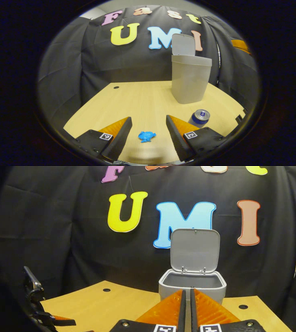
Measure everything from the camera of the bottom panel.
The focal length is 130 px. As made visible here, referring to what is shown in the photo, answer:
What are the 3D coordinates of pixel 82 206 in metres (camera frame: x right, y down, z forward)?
(-0.610, -0.383, 0.985)

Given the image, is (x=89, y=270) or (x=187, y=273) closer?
(x=187, y=273)

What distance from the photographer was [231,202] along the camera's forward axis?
0.56 meters

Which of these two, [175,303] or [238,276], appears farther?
[238,276]

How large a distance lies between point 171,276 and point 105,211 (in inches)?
27.91

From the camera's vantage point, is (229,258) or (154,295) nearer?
(229,258)

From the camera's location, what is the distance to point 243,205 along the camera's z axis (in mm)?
530

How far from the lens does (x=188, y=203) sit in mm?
659

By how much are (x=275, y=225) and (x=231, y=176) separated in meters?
0.45

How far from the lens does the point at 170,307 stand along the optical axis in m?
0.11

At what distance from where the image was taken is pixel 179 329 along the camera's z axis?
0.07 meters

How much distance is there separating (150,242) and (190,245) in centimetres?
33.7

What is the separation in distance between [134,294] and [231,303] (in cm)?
61.0

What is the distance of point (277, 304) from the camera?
0.47m

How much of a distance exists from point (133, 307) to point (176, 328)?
66.1 cm

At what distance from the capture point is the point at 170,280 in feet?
1.71

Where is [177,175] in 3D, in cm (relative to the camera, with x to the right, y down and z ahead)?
(15.8, -53.4, 68.6)

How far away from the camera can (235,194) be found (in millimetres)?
548

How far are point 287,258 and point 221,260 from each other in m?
0.45

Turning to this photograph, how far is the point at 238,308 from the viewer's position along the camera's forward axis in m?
0.50

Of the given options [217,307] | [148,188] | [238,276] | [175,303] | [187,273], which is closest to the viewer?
[217,307]

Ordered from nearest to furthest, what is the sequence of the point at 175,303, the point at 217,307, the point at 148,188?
the point at 217,307
the point at 175,303
the point at 148,188

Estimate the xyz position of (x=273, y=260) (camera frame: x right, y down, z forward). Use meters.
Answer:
(0.725, 0.110, 0.490)
